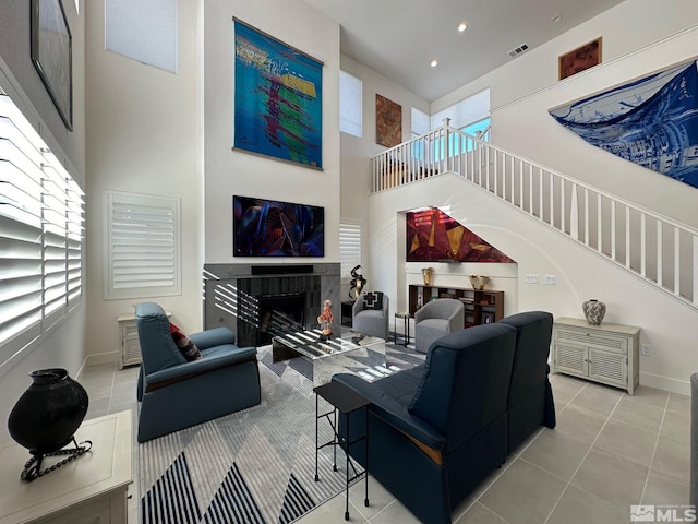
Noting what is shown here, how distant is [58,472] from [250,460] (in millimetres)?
1276

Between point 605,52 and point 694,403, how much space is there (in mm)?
5827

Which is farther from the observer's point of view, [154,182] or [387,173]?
[387,173]

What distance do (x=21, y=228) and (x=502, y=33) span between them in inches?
288

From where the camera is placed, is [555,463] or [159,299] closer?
[555,463]

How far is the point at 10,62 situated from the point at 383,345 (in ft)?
11.8

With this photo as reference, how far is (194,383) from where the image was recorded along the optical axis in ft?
7.92

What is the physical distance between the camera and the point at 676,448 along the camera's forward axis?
86.0 inches

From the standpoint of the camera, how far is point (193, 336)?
127 inches

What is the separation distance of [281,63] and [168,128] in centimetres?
210

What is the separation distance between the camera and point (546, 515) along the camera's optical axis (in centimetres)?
161

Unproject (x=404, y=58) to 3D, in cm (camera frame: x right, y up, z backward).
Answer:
(121, 446, -628)

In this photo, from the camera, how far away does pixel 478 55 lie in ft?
19.7

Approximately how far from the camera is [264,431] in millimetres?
2393

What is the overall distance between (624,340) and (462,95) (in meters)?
6.41

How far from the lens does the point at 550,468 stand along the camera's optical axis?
197 cm

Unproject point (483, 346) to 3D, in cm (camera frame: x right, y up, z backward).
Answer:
(72, -45, -153)

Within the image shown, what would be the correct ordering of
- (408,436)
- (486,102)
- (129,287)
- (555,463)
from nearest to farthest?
1. (408,436)
2. (555,463)
3. (129,287)
4. (486,102)

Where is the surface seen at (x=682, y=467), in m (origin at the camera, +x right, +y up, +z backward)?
(2.30, -1.42, -1.97)

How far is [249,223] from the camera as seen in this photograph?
4.45 metres

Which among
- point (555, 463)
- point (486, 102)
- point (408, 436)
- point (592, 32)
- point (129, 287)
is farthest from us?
point (486, 102)

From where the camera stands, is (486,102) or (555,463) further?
(486,102)

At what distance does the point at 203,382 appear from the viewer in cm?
246
